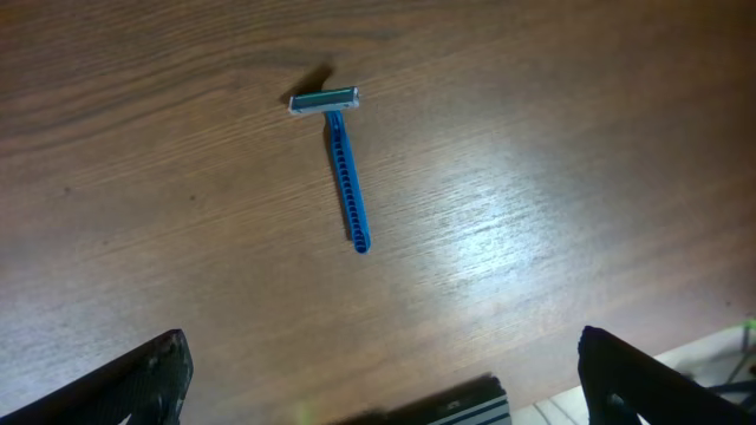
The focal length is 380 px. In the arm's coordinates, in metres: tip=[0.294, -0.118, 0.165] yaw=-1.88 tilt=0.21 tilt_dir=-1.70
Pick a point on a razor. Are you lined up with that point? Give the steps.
Razor: at (343, 165)
Spot straight below the gripper: (321, 164)
Error right in the picture ≈ 0.013 m
Error up in the picture ≈ 0.000 m
Picture right, in the arm's axes = (cos(yaw), sin(yaw)) = (cos(-1.88), sin(-1.88)) = (-0.304, -0.953)
Picture up, in the arm's axes = (-sin(yaw), cos(yaw)) = (0.953, -0.304)
Move = error right × picture right + error up × picture up = 0.013 × (-0.304, -0.953) + 0.000 × (0.953, -0.304) = (-0.004, -0.012) m
Target = tip + move = (0.294, -0.118) + (-0.004, -0.012) = (0.290, -0.130) m
Length of the move = √((-0.004)² + (-0.012)²) = 0.013 m
Lined up (within 0.02 m)? 0.013 < 0.02, so yes
